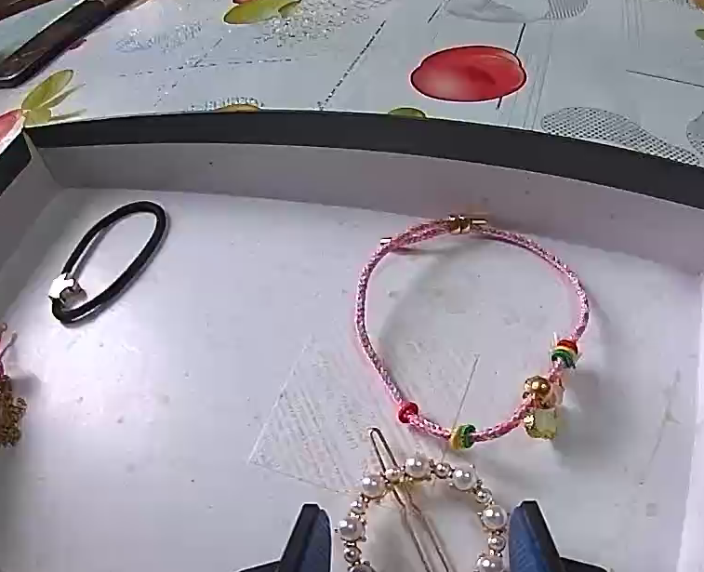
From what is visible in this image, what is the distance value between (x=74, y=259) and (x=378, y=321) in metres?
0.14

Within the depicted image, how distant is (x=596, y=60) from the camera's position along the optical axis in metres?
0.26

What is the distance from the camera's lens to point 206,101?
0.29 meters

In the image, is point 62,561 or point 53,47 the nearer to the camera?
point 62,561

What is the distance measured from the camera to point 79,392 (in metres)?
0.18

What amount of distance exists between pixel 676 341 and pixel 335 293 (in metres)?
0.11

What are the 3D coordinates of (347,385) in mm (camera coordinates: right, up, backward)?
(-1, -28, -159)

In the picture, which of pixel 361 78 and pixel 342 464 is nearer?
pixel 342 464

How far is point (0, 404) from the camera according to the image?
0.18 m

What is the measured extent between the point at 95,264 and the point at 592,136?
210 millimetres

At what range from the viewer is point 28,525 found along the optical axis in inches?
5.89

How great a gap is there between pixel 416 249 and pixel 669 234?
82 millimetres

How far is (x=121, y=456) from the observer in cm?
15.9

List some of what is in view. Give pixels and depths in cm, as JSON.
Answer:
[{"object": "round pearl hair clip", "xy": [422, 550], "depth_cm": 12.6}]

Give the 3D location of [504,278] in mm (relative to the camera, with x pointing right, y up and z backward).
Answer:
(47, 3, -174)

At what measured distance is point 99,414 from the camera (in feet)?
0.56

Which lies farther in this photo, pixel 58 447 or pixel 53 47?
pixel 53 47

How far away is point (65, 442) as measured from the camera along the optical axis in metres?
0.17
